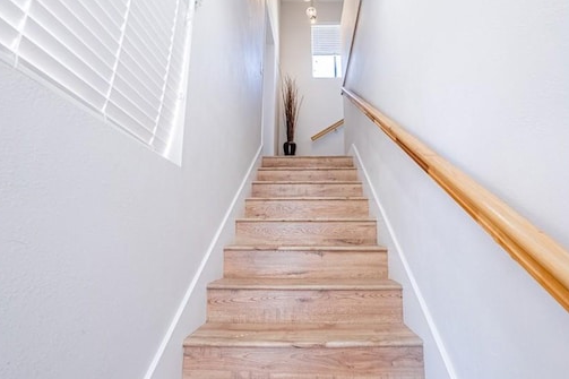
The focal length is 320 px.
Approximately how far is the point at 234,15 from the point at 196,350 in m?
2.05

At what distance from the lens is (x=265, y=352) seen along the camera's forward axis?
4.01 feet

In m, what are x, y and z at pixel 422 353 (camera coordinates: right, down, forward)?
(0.50, 0.59, 1.15)

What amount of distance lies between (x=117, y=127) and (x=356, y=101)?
1.70 metres

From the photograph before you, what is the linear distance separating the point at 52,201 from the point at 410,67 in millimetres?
1343

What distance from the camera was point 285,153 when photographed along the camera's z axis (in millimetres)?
4909

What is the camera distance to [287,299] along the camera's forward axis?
146 cm

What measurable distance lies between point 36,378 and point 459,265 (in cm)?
101

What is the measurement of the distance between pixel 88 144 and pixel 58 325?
388mm

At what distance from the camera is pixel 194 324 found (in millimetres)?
1365

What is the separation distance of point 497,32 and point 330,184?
6.02ft

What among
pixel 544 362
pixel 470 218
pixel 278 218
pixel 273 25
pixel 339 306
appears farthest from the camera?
pixel 273 25

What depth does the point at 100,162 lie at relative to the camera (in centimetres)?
82

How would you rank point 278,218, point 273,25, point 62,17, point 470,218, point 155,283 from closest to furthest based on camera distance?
point 62,17 < point 470,218 < point 155,283 < point 278,218 < point 273,25

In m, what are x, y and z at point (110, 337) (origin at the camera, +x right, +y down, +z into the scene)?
(-0.44, 0.37, 0.87)

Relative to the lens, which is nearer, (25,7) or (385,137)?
(25,7)

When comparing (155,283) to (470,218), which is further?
(155,283)

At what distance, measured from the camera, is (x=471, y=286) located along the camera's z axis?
33.2 inches

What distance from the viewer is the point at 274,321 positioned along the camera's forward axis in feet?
4.74

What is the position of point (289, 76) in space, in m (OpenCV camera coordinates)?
(0.09, -1.90, 5.32)

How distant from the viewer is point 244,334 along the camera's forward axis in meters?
1.32

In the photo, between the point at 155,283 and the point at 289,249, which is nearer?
the point at 155,283

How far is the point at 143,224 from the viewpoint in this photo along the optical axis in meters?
1.03
